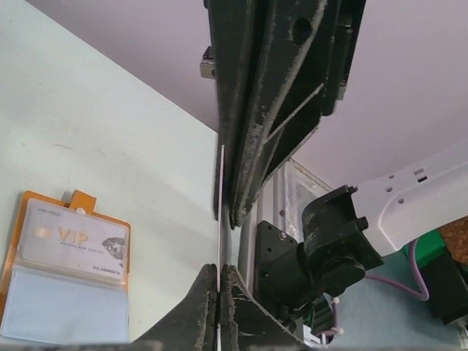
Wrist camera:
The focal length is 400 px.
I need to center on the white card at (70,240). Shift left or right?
Left
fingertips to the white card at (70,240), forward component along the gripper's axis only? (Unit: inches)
5.0 in
